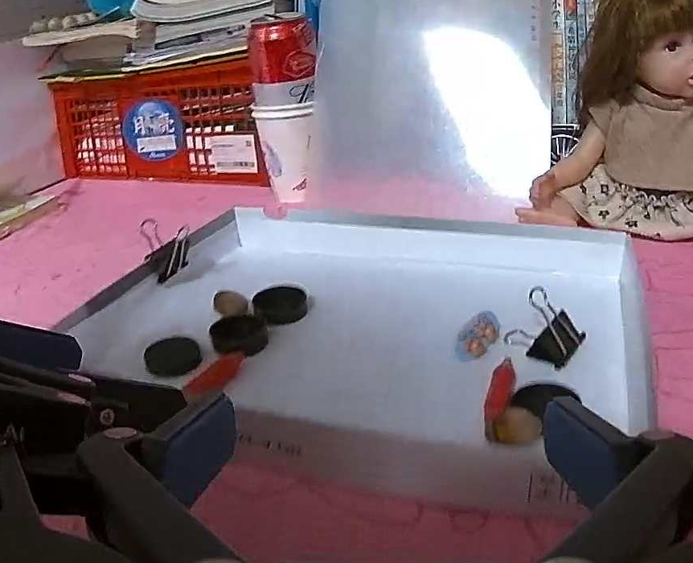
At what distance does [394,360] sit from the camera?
316 mm

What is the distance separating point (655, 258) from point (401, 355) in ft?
0.747

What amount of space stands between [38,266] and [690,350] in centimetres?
51.2

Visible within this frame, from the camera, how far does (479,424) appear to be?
0.858 ft

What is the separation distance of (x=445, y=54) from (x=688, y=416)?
393mm

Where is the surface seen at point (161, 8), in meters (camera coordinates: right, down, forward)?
(-0.219, -0.310, 0.617)

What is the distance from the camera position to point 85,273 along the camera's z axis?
1.527 ft

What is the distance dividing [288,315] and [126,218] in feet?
1.034

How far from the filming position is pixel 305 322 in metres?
0.361

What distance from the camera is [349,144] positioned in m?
0.548

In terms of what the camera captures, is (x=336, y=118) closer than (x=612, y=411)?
No

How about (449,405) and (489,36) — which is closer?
(449,405)

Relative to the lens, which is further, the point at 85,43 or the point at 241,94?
the point at 85,43

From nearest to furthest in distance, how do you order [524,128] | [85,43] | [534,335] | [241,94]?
[534,335]
[524,128]
[241,94]
[85,43]

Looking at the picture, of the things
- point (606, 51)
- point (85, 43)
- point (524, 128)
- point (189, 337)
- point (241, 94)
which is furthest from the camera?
point (85, 43)

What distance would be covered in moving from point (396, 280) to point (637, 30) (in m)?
0.262

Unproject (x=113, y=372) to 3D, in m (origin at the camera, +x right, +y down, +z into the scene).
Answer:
(-0.133, 0.052, 0.322)

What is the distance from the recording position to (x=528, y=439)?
234 millimetres

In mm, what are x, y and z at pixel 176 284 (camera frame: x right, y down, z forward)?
(-119, 2, 410)

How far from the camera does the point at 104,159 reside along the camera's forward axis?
76.5 cm

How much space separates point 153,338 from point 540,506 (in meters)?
0.247

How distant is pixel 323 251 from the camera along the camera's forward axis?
0.450m

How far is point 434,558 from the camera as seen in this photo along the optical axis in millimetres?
199
